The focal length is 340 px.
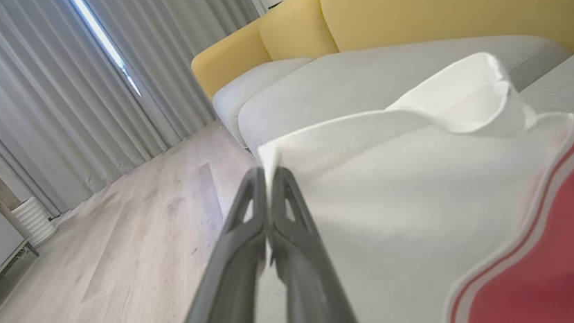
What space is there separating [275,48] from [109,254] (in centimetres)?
172.3

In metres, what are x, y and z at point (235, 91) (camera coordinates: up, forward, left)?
(0.417, 1.977, 0.303)

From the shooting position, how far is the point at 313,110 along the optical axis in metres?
0.856

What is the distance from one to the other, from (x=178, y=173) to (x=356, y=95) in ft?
6.398

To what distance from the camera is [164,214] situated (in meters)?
1.847

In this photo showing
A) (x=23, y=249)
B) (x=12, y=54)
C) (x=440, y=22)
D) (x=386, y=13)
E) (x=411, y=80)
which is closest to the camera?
(x=411, y=80)

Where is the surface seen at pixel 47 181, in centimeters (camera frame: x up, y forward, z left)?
(-20.3, 326.7, 242.9)

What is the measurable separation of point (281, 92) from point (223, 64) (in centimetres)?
157.9

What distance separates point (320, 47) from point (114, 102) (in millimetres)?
2472

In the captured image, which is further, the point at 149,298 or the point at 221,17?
the point at 221,17

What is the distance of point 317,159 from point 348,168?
13 mm

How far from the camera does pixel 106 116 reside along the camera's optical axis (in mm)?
3305

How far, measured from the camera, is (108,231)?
2.095 m

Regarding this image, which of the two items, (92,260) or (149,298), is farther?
(92,260)

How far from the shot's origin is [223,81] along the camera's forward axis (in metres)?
2.672

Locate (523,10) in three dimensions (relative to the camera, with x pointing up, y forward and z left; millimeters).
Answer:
(317, 708, -495)

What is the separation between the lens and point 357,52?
124.6cm

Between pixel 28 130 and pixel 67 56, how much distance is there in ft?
2.715

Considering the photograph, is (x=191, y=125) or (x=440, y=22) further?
(x=191, y=125)

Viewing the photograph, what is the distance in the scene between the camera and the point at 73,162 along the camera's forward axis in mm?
3308

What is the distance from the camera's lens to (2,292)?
2.076 metres

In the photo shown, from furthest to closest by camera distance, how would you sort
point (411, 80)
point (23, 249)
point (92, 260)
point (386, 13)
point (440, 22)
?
point (23, 249), point (92, 260), point (386, 13), point (440, 22), point (411, 80)

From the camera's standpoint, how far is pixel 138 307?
3.847 ft
